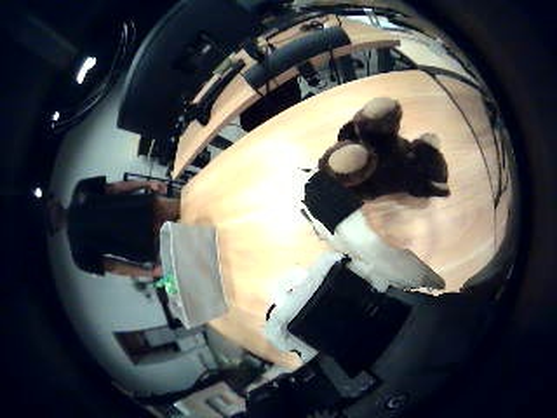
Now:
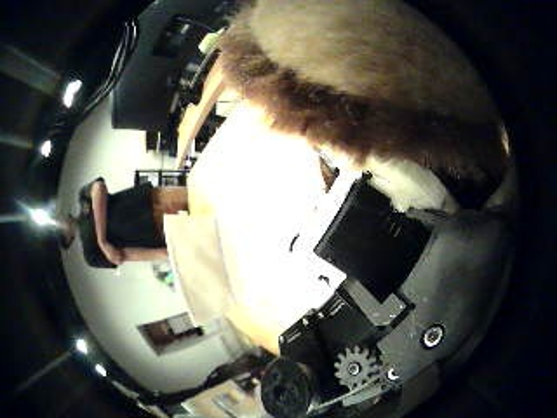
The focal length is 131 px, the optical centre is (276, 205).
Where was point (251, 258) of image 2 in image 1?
[247, 263]
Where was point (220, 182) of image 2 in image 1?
[221, 197]
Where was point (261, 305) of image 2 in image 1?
[254, 306]
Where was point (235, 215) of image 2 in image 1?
[235, 226]
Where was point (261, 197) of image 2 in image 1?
[261, 213]
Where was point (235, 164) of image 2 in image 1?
[239, 185]
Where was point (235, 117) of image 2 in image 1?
[241, 145]
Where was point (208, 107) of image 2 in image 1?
[217, 129]
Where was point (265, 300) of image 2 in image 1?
[257, 300]
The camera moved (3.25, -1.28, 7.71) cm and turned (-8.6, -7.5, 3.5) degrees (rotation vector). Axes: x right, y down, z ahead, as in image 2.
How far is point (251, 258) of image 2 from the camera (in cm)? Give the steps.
Same point in image 1: (247, 263)
Lens distortion: small
Without the rotation = (247, 263) rotated by (8.6, 7.5, -3.5) degrees = (268, 241)
Shift in x = 268 − 251 = 17 px
Pixels from centre = 268 − 276 = -8 px
Depth = (focal length × move right − pixels from centre × move ahead) ÷ shift = (131 × 3.25 − (-8) × 7.71) ÷ 17 = (425.75 − (-61.68)) ÷ 17 = 487.43 ÷ 17 = 28.7 cm
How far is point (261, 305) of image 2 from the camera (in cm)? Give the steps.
Same point in image 1: (254, 306)
Lens distortion: too large to triangulate
Depth by eye ≈ 27.8 cm
